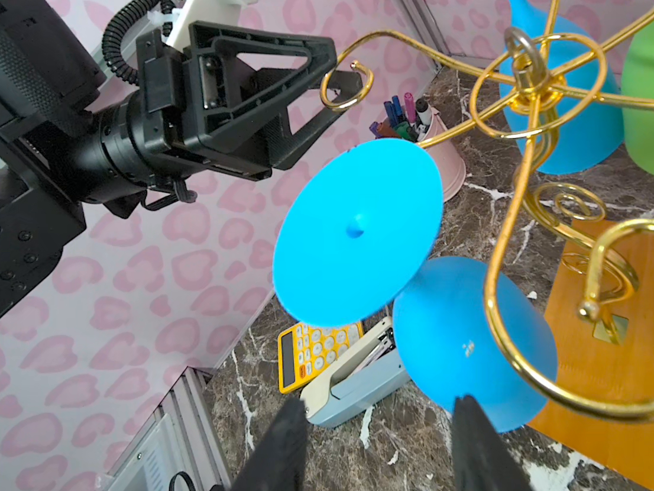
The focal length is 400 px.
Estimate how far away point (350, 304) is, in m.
0.13
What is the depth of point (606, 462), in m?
0.33
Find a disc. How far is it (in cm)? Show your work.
Pixel: (361, 226)
Endpoints: (292, 315), (424, 150)
Apparent size = √((424 − 292)² + (315 − 150)²) = 211 px
True size ≈ 7.4 cm
Depth = focal length × true size ÷ apparent size = 400 × 7.4 ÷ 211 = 14.0 cm
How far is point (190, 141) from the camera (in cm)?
21.2
